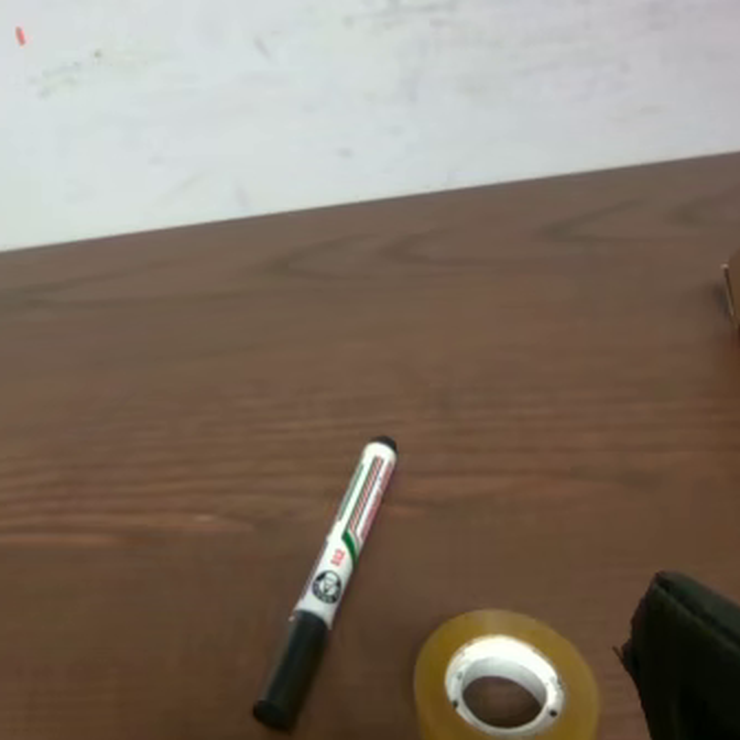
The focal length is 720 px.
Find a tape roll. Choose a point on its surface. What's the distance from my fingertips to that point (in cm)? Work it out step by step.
Where the fingertips would meet: pixel (285, 611), depth ≈ 9.5 cm
Tape roll: pixel (487, 644), depth ≈ 23.3 cm
Ahead = object depth − fingertip depth = 23.3 − 9.5 = 13.8 cm
Right of the fingertips ≈ 6.5 cm
Down from the fingertips ≈ 6.0 cm
Straight-line distance = √(ahead² + right² + down²) = √(13.8² + 6.5² + 6.0²) = 16.4 cm
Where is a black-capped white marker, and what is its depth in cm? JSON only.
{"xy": [311, 622], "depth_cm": 25.7}
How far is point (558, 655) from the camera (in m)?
0.23
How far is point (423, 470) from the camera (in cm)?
33.3
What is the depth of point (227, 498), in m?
0.34
